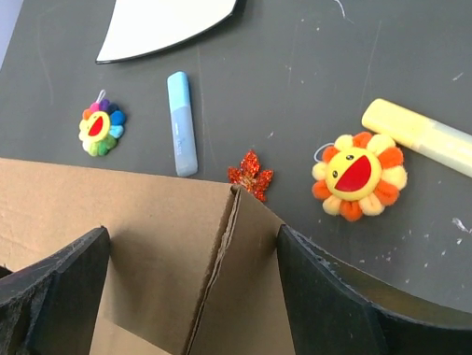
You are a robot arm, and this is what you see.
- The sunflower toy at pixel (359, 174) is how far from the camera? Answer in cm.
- approx. 25.7 centimeters
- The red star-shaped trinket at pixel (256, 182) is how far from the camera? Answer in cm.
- approx. 31.9 centimeters
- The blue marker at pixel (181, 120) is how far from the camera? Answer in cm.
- approx. 37.8 centimeters
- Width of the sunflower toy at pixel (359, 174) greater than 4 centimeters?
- yes
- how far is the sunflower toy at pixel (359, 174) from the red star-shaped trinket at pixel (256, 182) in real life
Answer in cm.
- approx. 8.9 centimeters
